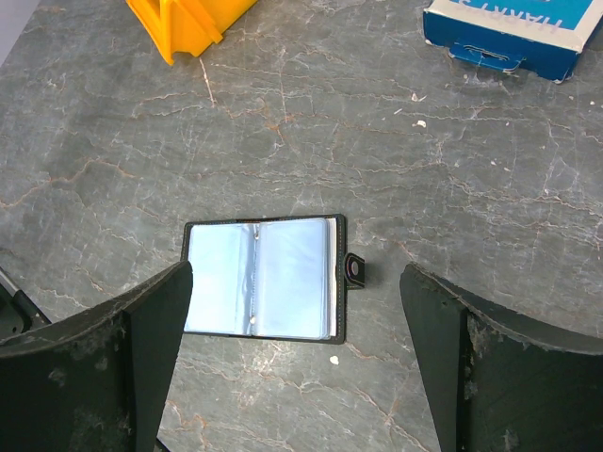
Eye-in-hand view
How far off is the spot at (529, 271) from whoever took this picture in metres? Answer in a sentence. In camera coordinates, the spot at (529, 271) has a depth of 0.25 m.
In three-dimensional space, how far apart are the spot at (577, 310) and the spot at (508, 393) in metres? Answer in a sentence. The distance from the spot at (577, 310) to the spot at (508, 393) is 0.22 m.
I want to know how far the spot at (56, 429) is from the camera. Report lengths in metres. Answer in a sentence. The estimated depth of the spot at (56, 429) from the camera is 0.07 m.
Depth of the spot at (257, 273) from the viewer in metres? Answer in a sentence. The estimated depth of the spot at (257, 273) from the camera is 0.32 m.
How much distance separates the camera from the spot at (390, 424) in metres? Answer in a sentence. From where the picture was taken, the spot at (390, 424) is about 0.26 m away.
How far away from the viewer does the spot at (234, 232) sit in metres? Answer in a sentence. By my estimate, the spot at (234, 232) is 0.34 m from the camera.
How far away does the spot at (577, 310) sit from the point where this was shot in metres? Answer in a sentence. The distance from the camera to the spot at (577, 310) comes out to 0.24 m.
